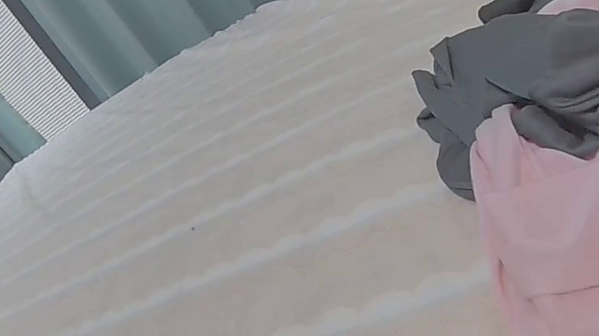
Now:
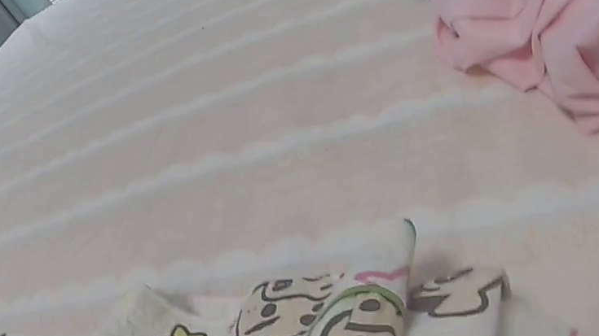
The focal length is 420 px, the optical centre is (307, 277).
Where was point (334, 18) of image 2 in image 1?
[351, 234]
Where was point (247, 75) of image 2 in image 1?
[252, 328]
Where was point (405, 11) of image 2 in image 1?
[442, 227]
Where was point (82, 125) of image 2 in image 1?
out of view
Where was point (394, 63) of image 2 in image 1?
[447, 334]
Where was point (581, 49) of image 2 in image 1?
out of view
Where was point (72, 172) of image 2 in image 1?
out of view
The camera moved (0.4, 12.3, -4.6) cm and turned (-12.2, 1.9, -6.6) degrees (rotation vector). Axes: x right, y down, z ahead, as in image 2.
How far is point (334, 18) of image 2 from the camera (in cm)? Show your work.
In image 1: (351, 234)
Lens distortion: too large to triangulate
Depth ≈ 29.6 cm
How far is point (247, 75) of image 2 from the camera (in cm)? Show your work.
In image 1: (252, 328)
Lens distortion: too large to triangulate
Depth ≈ 29.3 cm
